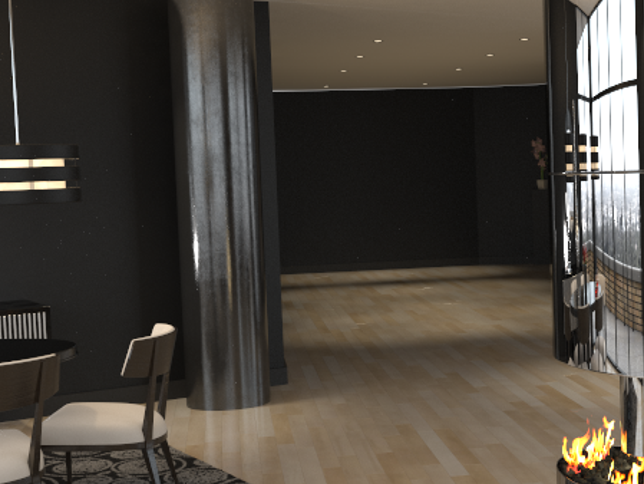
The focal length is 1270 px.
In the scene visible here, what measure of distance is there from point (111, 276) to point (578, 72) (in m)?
5.42

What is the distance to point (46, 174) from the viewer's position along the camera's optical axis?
18.8 feet

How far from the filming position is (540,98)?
19.1m

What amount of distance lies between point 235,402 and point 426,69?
8199 mm

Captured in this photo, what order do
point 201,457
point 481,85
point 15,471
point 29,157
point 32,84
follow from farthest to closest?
point 481,85, point 32,84, point 201,457, point 29,157, point 15,471

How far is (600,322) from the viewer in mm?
3675

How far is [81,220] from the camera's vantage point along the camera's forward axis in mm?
8529

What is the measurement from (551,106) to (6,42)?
17.1ft

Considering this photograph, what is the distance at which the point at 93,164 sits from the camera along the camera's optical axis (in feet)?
28.1

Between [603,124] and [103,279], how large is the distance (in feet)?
18.1

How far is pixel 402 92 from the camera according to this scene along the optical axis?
757 inches

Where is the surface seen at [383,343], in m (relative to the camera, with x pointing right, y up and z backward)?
(0.54, -0.89, -11.08)

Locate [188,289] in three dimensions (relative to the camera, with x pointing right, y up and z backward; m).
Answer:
(-0.85, -0.31, -8.36)

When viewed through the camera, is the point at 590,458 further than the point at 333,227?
No

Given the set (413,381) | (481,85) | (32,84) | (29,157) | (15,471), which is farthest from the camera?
(481,85)

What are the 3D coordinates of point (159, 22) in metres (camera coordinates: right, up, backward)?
(-1.08, 1.48, -8.72)

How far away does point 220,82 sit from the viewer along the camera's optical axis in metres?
8.20

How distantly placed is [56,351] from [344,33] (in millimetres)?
6210

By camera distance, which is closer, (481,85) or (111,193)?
(111,193)

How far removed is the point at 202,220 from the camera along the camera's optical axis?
826cm

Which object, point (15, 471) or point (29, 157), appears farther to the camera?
point (29, 157)

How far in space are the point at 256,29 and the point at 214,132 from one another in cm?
117

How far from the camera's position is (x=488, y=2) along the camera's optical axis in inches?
369
